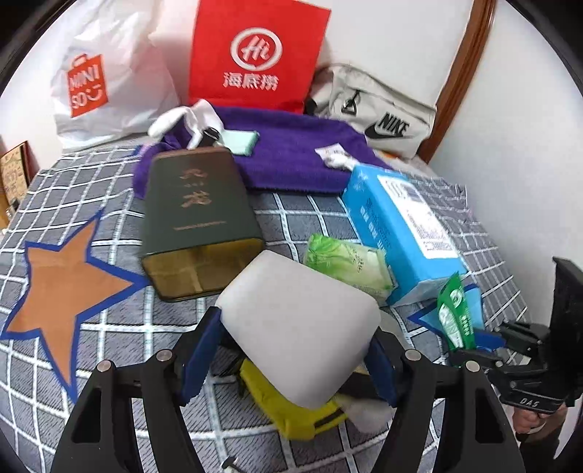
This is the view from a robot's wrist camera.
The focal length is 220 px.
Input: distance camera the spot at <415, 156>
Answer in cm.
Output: 54.6 cm
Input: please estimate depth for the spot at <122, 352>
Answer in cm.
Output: 11.6 cm
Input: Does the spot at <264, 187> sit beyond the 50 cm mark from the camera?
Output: no
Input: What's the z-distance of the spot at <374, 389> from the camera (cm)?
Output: 11.7 cm
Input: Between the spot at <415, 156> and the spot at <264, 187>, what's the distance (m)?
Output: 0.550 m
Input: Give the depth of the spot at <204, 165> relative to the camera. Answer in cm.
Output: 16.5 cm
